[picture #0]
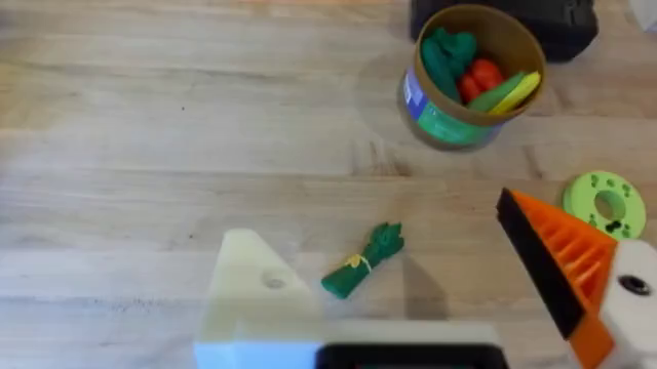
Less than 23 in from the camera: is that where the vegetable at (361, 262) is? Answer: Yes
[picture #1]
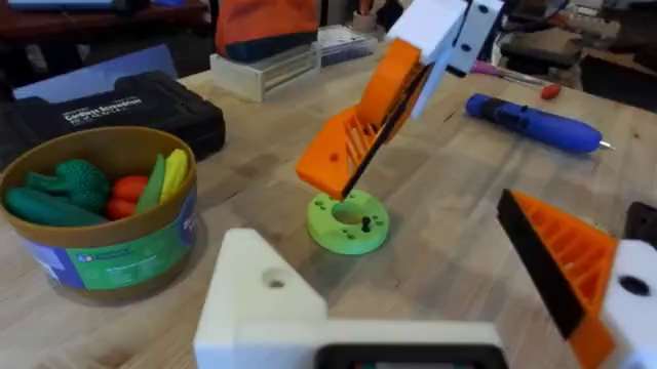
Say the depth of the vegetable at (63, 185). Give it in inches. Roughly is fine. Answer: 12
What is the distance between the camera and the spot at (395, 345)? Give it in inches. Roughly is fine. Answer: 3
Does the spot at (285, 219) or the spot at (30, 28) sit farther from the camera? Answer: spot at (30, 28)
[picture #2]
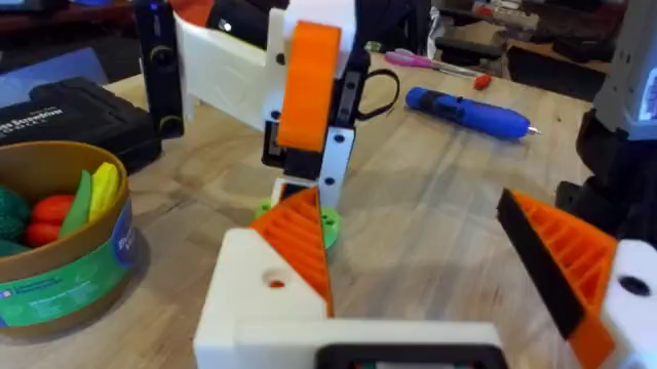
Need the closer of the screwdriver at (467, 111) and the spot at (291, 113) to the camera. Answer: spot at (291, 113)
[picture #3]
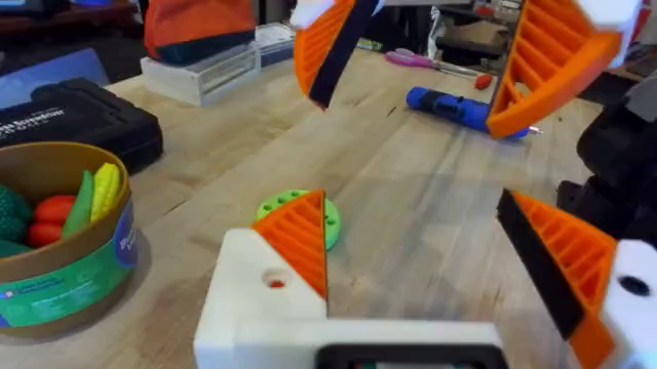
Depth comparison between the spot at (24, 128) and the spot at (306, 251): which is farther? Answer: spot at (24, 128)
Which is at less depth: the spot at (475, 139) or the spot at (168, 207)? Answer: spot at (168, 207)
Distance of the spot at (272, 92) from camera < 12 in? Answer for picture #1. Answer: No
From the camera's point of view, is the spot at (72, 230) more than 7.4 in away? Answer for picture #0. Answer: Yes
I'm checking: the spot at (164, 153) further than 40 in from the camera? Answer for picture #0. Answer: No
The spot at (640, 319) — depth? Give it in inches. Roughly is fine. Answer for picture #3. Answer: 5
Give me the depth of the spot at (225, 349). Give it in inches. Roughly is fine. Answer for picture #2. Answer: 5
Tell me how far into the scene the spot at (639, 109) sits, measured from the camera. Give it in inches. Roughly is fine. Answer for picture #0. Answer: 20
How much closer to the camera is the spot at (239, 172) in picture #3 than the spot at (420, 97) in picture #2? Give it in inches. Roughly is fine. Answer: 7
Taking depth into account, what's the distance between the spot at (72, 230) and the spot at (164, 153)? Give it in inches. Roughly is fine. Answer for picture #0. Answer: 5
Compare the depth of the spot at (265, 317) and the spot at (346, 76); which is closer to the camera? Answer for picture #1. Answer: spot at (265, 317)
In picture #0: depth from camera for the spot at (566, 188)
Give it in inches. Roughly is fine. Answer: 18
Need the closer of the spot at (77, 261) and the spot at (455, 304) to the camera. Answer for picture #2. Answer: spot at (77, 261)
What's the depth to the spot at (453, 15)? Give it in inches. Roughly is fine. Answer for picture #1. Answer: 10
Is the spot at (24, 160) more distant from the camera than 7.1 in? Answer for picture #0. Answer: Yes
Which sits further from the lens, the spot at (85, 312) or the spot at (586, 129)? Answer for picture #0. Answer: spot at (586, 129)
